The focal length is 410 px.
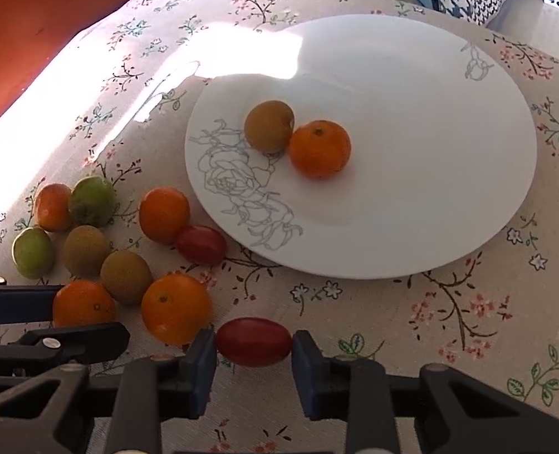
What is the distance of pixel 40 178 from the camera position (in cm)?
27.6

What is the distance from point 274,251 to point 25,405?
0.136 m

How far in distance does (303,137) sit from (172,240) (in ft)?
0.281

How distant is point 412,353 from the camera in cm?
16.9

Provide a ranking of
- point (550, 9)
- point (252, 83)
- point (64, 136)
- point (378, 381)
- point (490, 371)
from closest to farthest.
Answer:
point (378, 381)
point (490, 371)
point (252, 83)
point (64, 136)
point (550, 9)

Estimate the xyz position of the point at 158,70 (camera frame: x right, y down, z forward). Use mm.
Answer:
(-96, -128, 310)

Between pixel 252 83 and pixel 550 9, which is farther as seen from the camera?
pixel 550 9

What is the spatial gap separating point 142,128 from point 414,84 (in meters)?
0.185

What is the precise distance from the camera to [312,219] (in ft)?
0.668

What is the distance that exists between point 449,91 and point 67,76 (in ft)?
1.093

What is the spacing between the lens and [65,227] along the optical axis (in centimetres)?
23.4

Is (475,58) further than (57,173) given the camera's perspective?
No

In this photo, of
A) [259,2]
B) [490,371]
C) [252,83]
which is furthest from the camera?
[259,2]

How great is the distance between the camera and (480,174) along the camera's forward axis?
0.197 m

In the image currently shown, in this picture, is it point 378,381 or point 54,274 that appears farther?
point 54,274

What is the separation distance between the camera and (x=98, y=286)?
0.607 feet

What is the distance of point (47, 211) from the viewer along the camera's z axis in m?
0.227

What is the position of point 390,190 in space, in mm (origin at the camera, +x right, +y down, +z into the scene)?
(57, -19, 208)

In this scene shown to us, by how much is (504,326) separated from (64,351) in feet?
0.616

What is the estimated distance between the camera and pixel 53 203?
0.747 ft

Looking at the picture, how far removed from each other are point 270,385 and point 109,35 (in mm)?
366

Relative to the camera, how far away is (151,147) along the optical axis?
0.264m

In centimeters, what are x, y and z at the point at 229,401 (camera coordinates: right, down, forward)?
(-2.1, 7.6, 16.8)
